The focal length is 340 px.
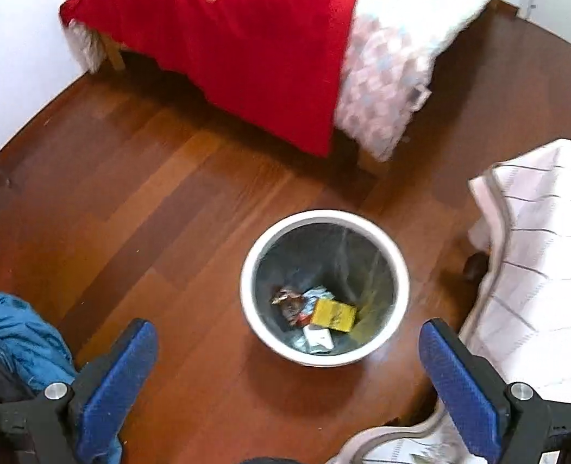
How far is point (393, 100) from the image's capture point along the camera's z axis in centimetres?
59.6

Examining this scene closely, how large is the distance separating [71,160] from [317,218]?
3.460 ft

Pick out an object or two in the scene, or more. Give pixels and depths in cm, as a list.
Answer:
- bed [284,20]: 62.8 cm
- blue garment [12,335]: 52.5 cm
- white checked cloth [556,248]: 30.3 cm
- white round trash bin [387,259]: 50.8 cm
- yellow packet [334,314]: 66.0 cm

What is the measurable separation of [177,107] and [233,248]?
2.166 ft

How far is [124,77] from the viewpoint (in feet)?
4.364

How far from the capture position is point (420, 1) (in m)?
0.555

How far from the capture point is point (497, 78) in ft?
3.809

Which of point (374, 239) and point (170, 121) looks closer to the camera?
point (374, 239)

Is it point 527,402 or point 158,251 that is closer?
point 527,402

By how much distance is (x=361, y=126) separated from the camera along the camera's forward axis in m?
0.690

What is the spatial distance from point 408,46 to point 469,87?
827mm

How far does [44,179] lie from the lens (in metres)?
1.042

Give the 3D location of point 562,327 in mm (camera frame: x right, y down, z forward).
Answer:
(293, 103, 253)

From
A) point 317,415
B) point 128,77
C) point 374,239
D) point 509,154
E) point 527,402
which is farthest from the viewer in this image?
point 128,77

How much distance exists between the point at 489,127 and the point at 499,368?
1025 millimetres

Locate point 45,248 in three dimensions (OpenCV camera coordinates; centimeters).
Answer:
(-77.8, 5.8, 88.1)

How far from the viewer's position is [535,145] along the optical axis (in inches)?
37.33

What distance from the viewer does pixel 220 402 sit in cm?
64.6
